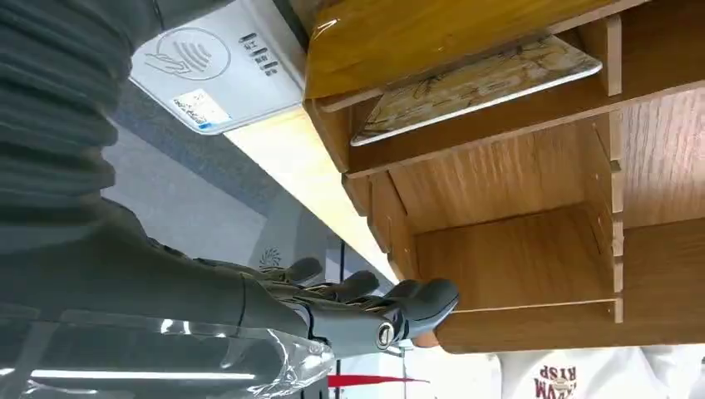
**Depth of the white card reader at (219,73) from the viewer (inches)?**
6.9 inches

**How far away from the viewer does pixel (431,209) sit (inches)?**
8.7 inches

**Of the two, pixel (270,185) and pixel (279,224), which one is farther back?**
pixel (270,185)

**If I'm looking through this camera, how far away is pixel (224,225) (inches)?**
87.4 inches

**Determine the additional camera distance of pixel (255,199) over pixel (658,47). (in inches)**
77.7 inches

**I'd like to know the distance between pixel (279,224) and the white card reader at (219,73). (in inches)**
46.9 inches

**What is the depth value of pixel (305,38) (inches)?**
6.9 inches

